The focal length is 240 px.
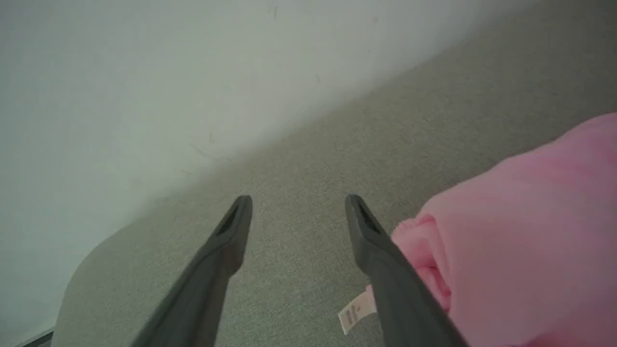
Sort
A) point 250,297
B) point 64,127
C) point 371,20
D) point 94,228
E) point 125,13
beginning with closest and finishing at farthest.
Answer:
point 250,297 < point 125,13 < point 64,127 < point 371,20 < point 94,228

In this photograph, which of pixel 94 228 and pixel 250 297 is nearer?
pixel 250 297

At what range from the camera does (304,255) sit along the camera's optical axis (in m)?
0.230

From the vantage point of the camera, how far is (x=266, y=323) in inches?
8.19

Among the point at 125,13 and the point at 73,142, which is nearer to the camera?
the point at 125,13

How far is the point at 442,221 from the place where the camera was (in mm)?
137

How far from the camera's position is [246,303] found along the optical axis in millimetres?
225

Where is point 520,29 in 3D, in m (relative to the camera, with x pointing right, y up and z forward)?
(0.290, 0.188, 0.302)

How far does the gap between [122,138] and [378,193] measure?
39.6 cm

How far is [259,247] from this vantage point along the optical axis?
0.838 ft

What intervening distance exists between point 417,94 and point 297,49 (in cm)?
20.3

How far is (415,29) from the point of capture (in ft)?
1.445

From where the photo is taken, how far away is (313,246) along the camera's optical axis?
9.14 inches

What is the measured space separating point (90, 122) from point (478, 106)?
0.510m

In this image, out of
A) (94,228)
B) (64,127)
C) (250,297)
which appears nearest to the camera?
(250,297)

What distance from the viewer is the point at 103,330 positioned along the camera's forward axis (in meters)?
0.272

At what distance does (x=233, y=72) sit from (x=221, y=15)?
0.079 meters

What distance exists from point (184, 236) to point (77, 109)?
0.763ft

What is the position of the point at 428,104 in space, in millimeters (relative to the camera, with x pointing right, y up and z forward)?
(147, 76, 282)

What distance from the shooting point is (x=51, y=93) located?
28.8 cm

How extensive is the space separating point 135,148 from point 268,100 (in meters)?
0.239

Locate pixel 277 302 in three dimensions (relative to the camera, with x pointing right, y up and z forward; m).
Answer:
(-0.027, -0.124, 0.214)

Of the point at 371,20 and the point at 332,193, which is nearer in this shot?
the point at 332,193
